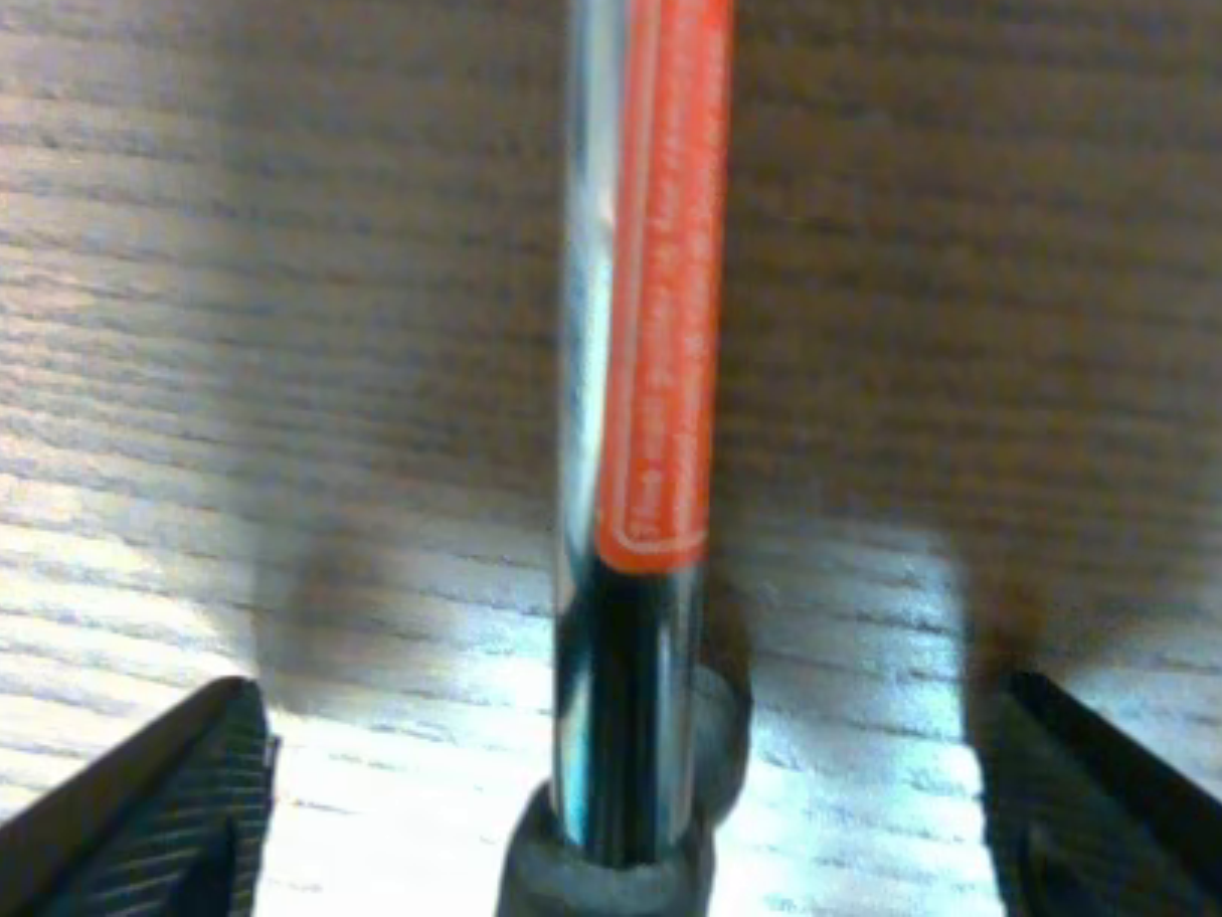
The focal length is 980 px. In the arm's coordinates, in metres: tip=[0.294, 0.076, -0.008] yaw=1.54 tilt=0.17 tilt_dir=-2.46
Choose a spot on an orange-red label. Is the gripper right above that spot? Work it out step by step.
Orange-red label: pixel (656, 438)
Where the gripper would land: (662, 693)
Gap right in the picture ≈ 0.003 m
Gap up in the picture ≈ 0.041 m
Picture right, in the arm's axes = (cos(yaw), sin(yaw)) = (cos(1.54), sin(1.54)) = (0.031, 1.000)
Picture up, in the arm's axes = (-sin(yaw), cos(yaw)) = (-1.000, 0.031)
Move = gap right * picture right + gap up * picture up = 0.003 * (0.031, 1.000) + 0.041 * (-1.000, 0.031) = (-0.041, 0.004) m
Target = tip + move = (0.294, 0.076) + (-0.041, 0.004) = (0.253, 0.080) m
Distance to move = sqrt((-0.041)^2 + 0.004^2) = 0.041 m
Lined up (within 0.02 m)? 0.041 >= 0.02, so no
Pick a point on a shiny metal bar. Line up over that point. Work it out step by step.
Shiny metal bar: pixel (611, 704)
Where the gripper would land: (662, 693)
Gap right in the picture ≈ 0.000 m
Gap up in the picture ≈ 0.024 m
Picture right, in the arm's axes = (cos(yaw), sin(yaw)) = (cos(1.54), sin(1.54)) = (0.031, 1.000)
Picture up, in the arm's axes = (-sin(yaw), cos(yaw)) = (-1.000, 0.031)
Move = gap right * picture right + gap up * picture up = 0.000 * (0.031, 1.000) + 0.024 * (-1.000, 0.031) = (-0.024, 0.001) m
Target = tip + move = (0.294, 0.076) + (-0.024, 0.001) = (0.270, 0.077) m
Distance to move = sqrt((-0.024)^2 + 0.001^2) = 0.024 m
Lined up before the move (within 0.02 m)? 0.024 >= 0.02, so no
